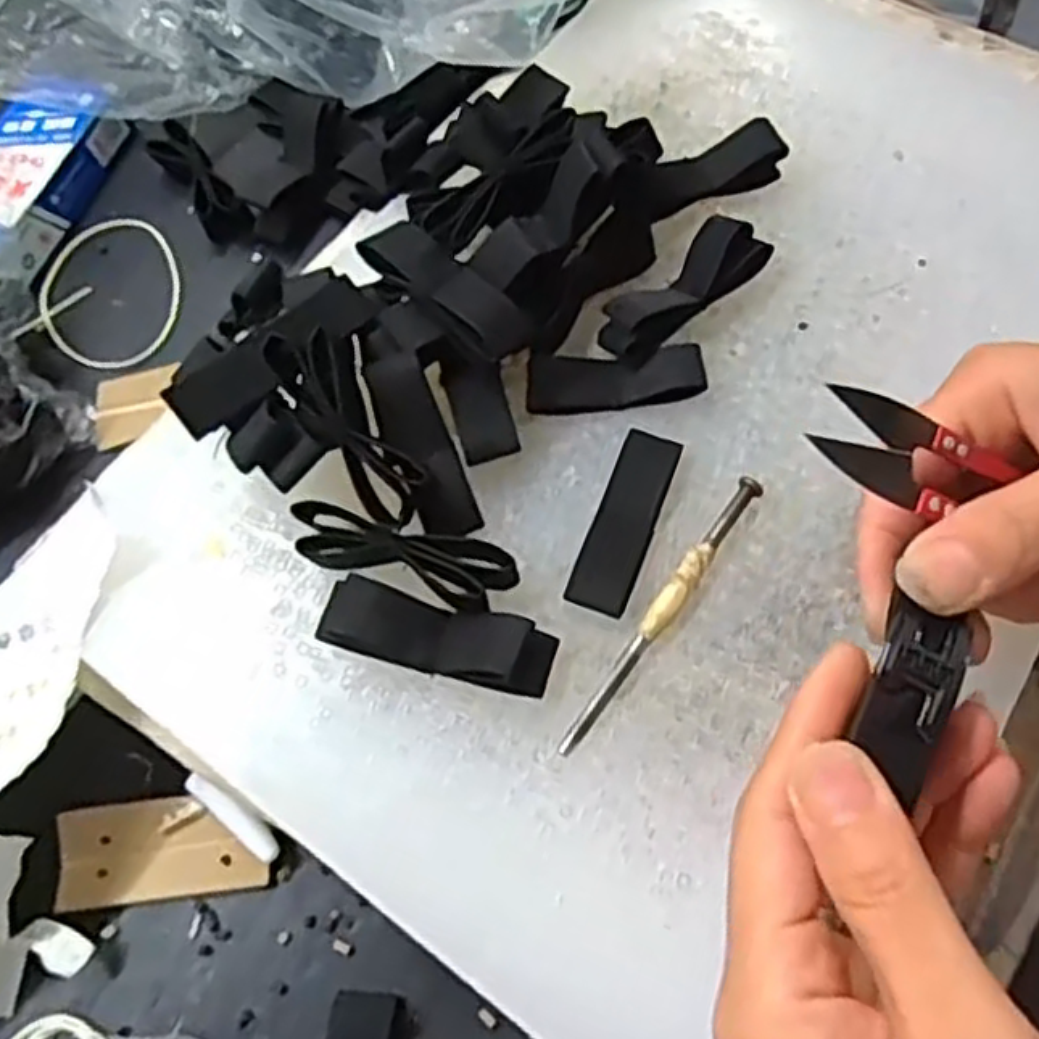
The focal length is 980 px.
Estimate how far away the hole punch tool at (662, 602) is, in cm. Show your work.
Opposite edges: (757, 481), (559, 756)
Real size across the view ~ 9.7 cm
Apparent size = sqrt((757 - 559)**2 + (756 - 481)**2) = 339 px
Depth = focal length * real size / apparent size = 980 * 9.7 / 339 = 28.0 cm
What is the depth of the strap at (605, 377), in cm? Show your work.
Opposite edges: (526, 386), (706, 375)
Real size across the view ~ 5.8 cm
Apparent size = sqrt((706 - 526)**2 + (386 - 375)**2) = 180 px
Depth = focal length * real size / apparent size = 980 * 5.8 / 180 = 31.6 cm
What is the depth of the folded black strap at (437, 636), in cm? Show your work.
Opposite edges: (323, 609), (553, 666)
Real size across the view ~ 6.5 cm
Apparent size = sqrt((553 - 323)**2 + (666 - 609)**2) = 237 px
Depth = focal length * real size / apparent size = 980 * 6.5 / 237 = 26.9 cm
